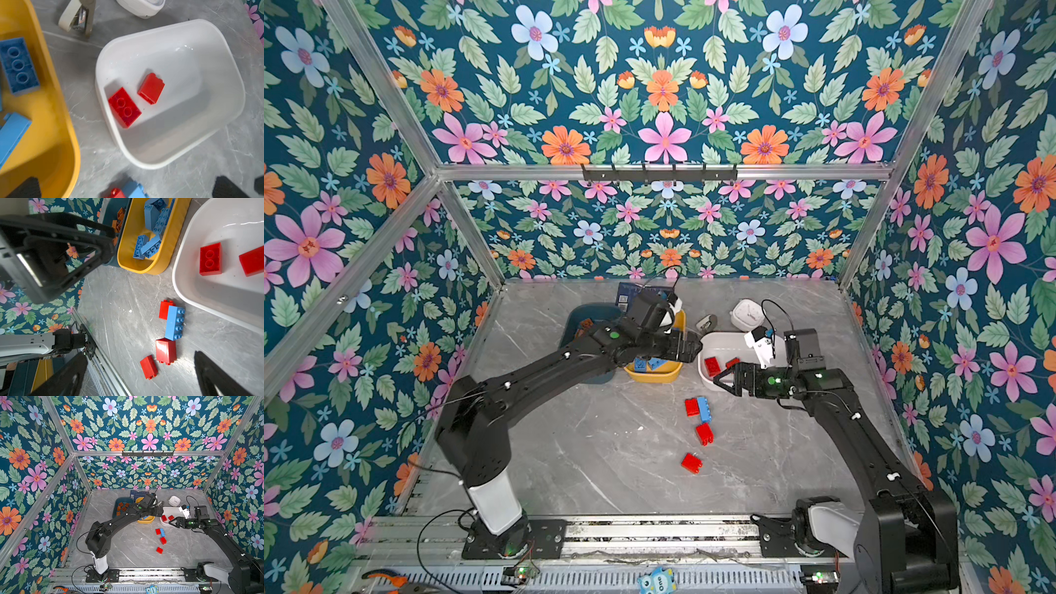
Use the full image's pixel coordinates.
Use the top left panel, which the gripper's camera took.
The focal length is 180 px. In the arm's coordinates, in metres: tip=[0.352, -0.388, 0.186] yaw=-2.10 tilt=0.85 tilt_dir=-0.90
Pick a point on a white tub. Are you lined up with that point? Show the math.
White tub: at (228, 56)
Going straight down, the gripper lands at: (84, 160)
Offset right in the image: about 0.226 m
Offset up in the image: about 0.156 m
Image right, in the arm's axes = (cos(yaw), sin(yaw)) = (cos(-2.10), sin(-2.10)) = (-0.505, -0.863)
Image up, in the arm's axes = (-sin(yaw), cos(yaw)) = (0.863, -0.505)
Move = offset right * image right + offset up * image up = 0.226 * (-0.505, -0.863) + 0.156 * (0.863, -0.505) = (0.020, -0.274) m
New position = tip + move = (0.352, -0.388) + (0.020, -0.274) = (0.372, -0.662) m
Distance to move = sqrt(0.020^2 + (-0.274)^2) = 0.275 m
Lined up (within 0.02 m)? 0.275 >= 0.02, so no
